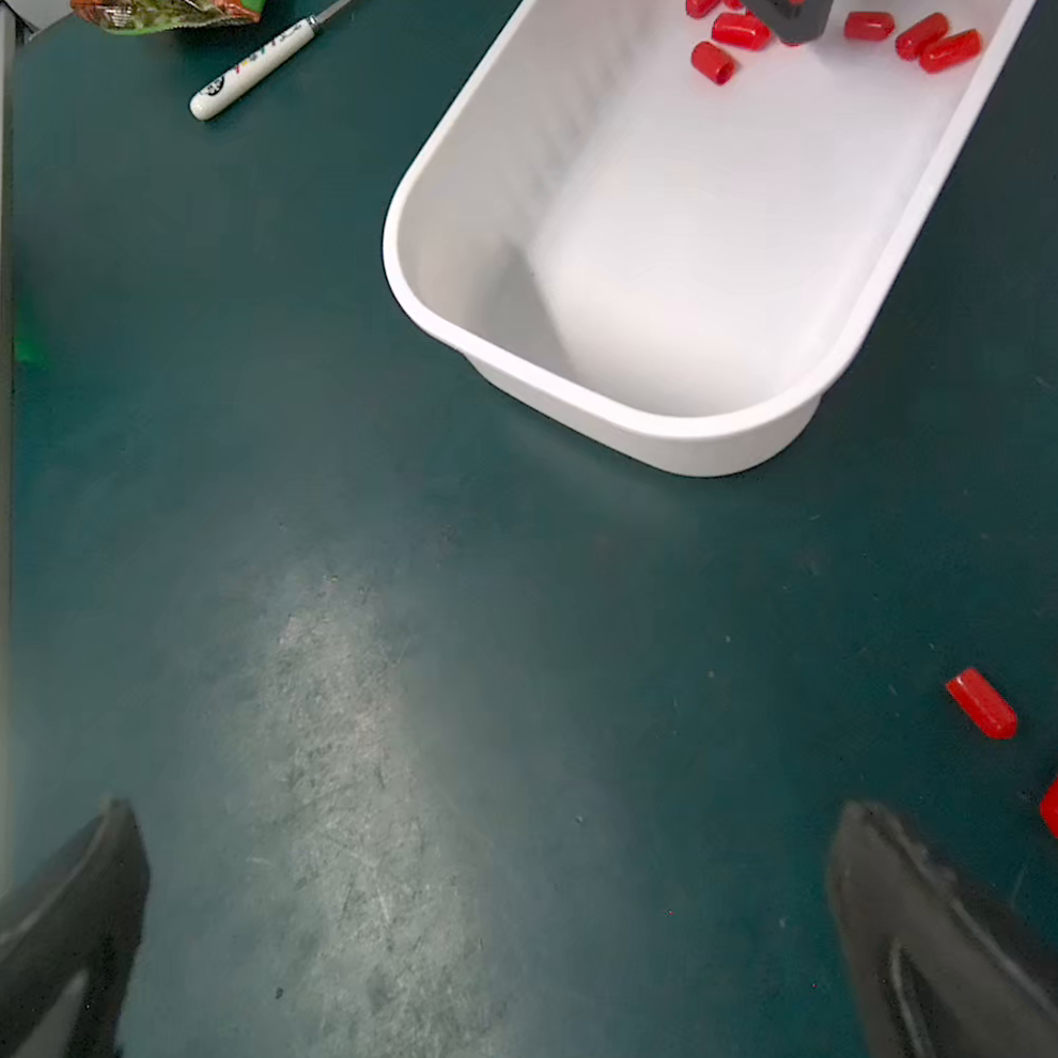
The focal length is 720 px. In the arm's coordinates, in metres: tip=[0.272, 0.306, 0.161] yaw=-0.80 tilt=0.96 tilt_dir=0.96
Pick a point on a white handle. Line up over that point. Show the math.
White handle: pixel (277, 51)
Spot straight below the gripper: (601, 855)
Offset right in the picture ≈ -0.163 m
Offset up in the picture ≈ 0.394 m
Picture right, in the arm's axes = (cos(yaw), sin(yaw)) = (cos(-0.80), sin(-0.80)) = (0.697, -0.717)
Picture up, in the arm's axes = (-sin(yaw), cos(yaw)) = (0.717, 0.697)
Move = offset right × picture right + offset up × picture up = -0.163 × (0.697, -0.717) + 0.394 × (0.717, 0.697) = (0.169, 0.391) m
New position = tip + move = (0.272, 0.306) + (0.169, 0.391) = (0.441, 0.697) m
Length of the move = √(0.169² + 0.391²) = 0.426 m
Lined up before the move (within 0.02 m)? 0.426 ≥ 0.02, so no
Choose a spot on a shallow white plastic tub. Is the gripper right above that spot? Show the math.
Shallow white plastic tub: pixel (654, 234)
Spot straight below the gripper: (601, 855)
Offset right in the picture ≈ 0.039 m
Offset up in the picture ≈ 0.221 m
Picture right, in the arm's axes = (cos(yaw), sin(yaw)) = (cos(-0.80), sin(-0.80)) = (0.697, -0.717)
Picture up, in the arm's axes = (-sin(yaw), cos(yaw)) = (0.717, 0.697)
Move = offset right × picture right + offset up × picture up = 0.039 × (0.697, -0.717) + 0.221 × (0.717, 0.697) = (0.186, 0.126) m
New position = tip + move = (0.272, 0.306) + (0.186, 0.126) = (0.458, 0.432) m
Length of the move = √(0.186² + 0.126²) = 0.225 m
Lined up (within 0.02 m)? 0.225 ≥ 0.02, so no
